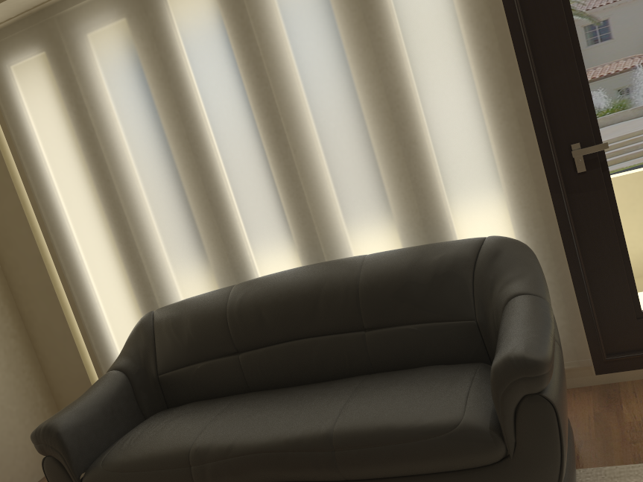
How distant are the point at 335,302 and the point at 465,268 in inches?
23.7

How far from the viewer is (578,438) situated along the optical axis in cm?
273

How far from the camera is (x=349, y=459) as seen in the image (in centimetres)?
243

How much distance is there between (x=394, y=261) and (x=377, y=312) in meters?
0.24

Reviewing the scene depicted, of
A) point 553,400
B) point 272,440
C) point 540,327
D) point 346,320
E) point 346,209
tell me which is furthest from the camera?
point 346,209

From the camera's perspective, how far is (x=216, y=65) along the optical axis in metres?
3.36

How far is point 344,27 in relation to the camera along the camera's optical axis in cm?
308

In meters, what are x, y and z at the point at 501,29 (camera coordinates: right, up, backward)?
(0.78, 0.92, -2.85)

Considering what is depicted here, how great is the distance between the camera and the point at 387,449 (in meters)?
2.37

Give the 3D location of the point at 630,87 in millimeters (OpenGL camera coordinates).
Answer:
(1324, 657, -2800)

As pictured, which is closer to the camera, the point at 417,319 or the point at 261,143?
the point at 417,319

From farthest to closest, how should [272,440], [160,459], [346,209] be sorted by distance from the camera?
[346,209]
[160,459]
[272,440]

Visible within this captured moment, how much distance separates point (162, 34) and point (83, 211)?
1143mm

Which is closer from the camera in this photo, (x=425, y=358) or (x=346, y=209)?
(x=425, y=358)

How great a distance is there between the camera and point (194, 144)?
11.5 ft

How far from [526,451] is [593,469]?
0.48 metres

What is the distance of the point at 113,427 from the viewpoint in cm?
322

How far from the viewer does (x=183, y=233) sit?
368 cm

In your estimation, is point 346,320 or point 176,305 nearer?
point 346,320

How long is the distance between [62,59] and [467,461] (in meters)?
2.95

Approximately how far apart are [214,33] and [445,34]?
1.16 metres

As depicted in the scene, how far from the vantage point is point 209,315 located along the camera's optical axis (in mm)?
3294

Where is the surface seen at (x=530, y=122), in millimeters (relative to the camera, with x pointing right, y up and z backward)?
(927, 524, -2905)
